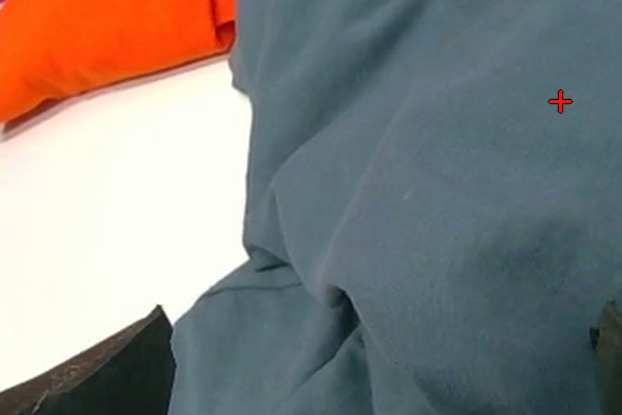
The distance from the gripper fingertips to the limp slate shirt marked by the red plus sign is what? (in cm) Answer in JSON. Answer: {"answer_cm": 7.2}
